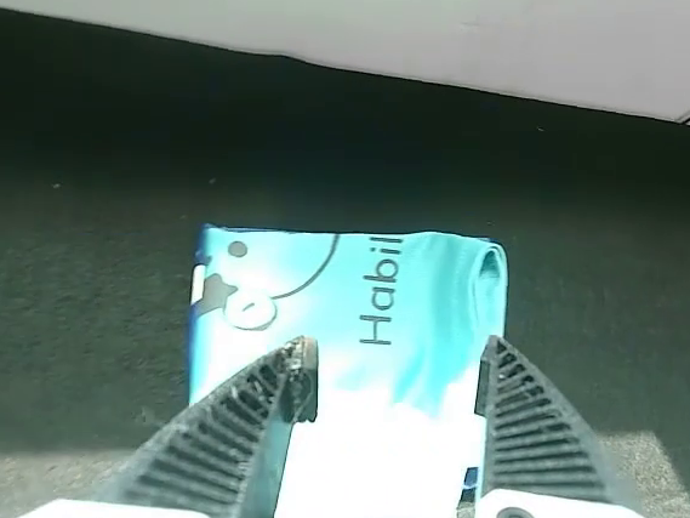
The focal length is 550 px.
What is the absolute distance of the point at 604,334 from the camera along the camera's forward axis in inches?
15.07

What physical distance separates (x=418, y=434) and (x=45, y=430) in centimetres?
19.5

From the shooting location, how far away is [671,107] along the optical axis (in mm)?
478

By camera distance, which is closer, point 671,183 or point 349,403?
point 349,403

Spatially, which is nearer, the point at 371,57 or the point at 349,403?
the point at 349,403

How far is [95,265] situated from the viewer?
31.9cm

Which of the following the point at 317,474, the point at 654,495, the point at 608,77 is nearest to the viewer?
the point at 317,474

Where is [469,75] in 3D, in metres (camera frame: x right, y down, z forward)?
(0.097, -0.143, 0.432)

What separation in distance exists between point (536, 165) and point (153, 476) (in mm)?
391

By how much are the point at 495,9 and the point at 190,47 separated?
0.21 metres

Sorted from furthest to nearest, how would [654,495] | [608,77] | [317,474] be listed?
[608,77], [654,495], [317,474]

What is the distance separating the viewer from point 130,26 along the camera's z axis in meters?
0.38

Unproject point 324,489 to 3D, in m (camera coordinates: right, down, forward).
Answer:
(-0.010, 0.115, 0.277)

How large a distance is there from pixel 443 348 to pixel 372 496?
0.279 feet

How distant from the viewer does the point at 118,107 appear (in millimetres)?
359

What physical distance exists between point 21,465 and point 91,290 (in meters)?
0.10

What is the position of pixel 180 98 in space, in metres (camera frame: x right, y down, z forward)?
(-0.111, -0.108, 0.371)

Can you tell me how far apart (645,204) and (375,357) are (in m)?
0.27

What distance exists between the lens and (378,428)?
0.29 m

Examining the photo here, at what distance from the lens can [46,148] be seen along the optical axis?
0.34 meters

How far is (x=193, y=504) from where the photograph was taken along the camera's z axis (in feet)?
0.27

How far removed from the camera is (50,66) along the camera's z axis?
35.9 cm

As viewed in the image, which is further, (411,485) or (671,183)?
(671,183)
